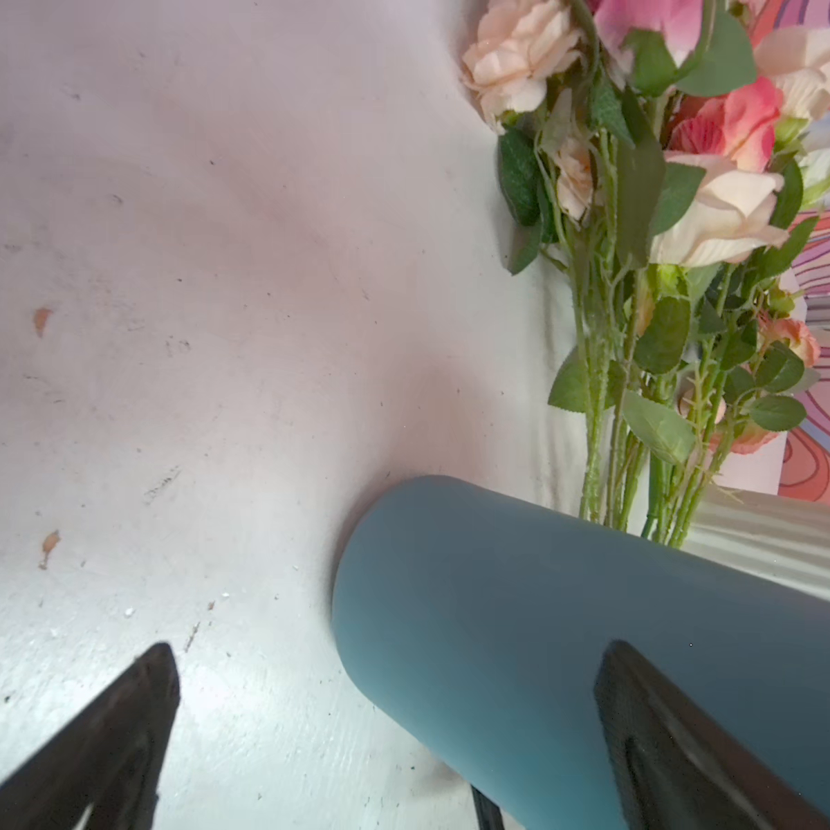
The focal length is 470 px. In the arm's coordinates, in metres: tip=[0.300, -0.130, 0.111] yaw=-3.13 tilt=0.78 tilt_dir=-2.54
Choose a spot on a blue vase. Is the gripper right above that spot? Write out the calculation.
Blue vase: at (487, 595)
Going straight down, the gripper lands at: (217, 541)
Offset right in the picture ≈ 0.057 m
Offset up in the picture ≈ -0.009 m
Picture right, in the arm's axes = (cos(yaw), sin(yaw)) = (cos(-3.13), sin(-3.13)) = (-1.000, -0.012)
Picture up, in the arm's axes = (-sin(yaw), cos(yaw)) = (0.012, -1.000)
Move = offset right × picture right + offset up × picture up = 0.057 × (-1.000, -0.012) + (-0.009) × (0.012, -1.000) = (-0.057, 0.008) m
Goal = tip + move = (0.300, -0.130) + (-0.057, 0.008) = (0.243, -0.122) m
Length of the move = √((-0.057)² + 0.008²) = 0.058 m
Lined up (within 0.02 m)? 0.058 ≥ 0.02, so no
